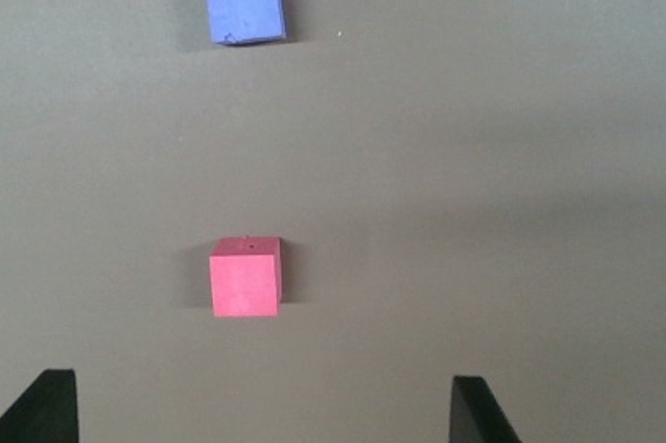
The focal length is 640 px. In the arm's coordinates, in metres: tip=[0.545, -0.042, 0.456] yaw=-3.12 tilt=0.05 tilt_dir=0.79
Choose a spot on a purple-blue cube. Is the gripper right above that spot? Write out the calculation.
Purple-blue cube: pixel (246, 7)
Spot straight below the gripper: (311, 178)
Error right in the image: about -0.052 m
Error up in the image: about 0.156 m
Image right, in the arm's axes = (cos(yaw), sin(yaw)) = (cos(-3.12), sin(-3.12)) = (-1.000, -0.022)
Image up, in the arm's axes = (-sin(yaw), cos(yaw)) = (0.022, -1.000)
Move = error right * image right + error up * image up = -0.052 * (-1.000, -0.022) + 0.156 * (0.022, -1.000) = (0.055, -0.155) m
New position = tip + move = (0.545, -0.042) + (0.055, -0.155) = (0.600, -0.197) m
Distance to move = sqrt(0.055^2 + (-0.155)^2) = 0.164 m
Lined up (within 0.02 m)? 0.164 >= 0.02, so no
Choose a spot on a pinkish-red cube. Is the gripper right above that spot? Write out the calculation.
Pinkish-red cube: pixel (246, 275)
Spot straight below the gripper: (311, 178)
Error right in the image: about -0.060 m
Error up in the image: about -0.082 m
Image right, in the arm's axes = (cos(yaw), sin(yaw)) = (cos(-3.12), sin(-3.12)) = (-1.000, -0.022)
Image up, in the arm's axes = (-sin(yaw), cos(yaw)) = (0.022, -1.000)
Move = error right * image right + error up * image up = -0.060 * (-1.000, -0.022) + (-0.082) * (0.022, -1.000) = (0.058, 0.083) m
New position = tip + move = (0.545, -0.042) + (0.058, 0.083) = (0.603, 0.041) m
Distance to move = sqrt(0.058^2 + 0.083^2) = 0.101 m
Lined up (within 0.02 m)? 0.101 >= 0.02, so no
